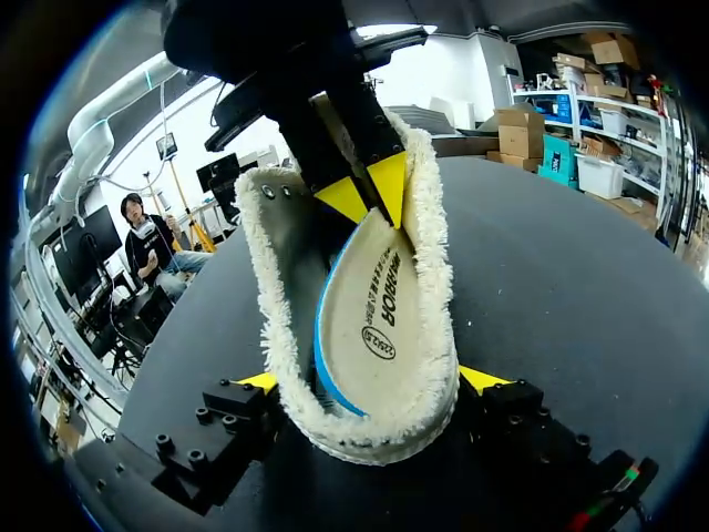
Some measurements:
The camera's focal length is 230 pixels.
As for the spot at (296, 384) and the shoe at (277, 277), the farther away is the shoe at (277, 277).
The real-world distance between the spot at (278, 172) and the shoe at (277, 277) is approximately 7cm.
The actual distance between the spot at (373, 133) and the spot at (296, 384) is close to 11cm.
Relative to the camera, the spot at (213, 316) is deeper than the spot at (550, 317) by 7cm.
The camera is separated from the spot at (504, 376) by 9cm.
The spot at (271, 227) is at a depth of 10cm.
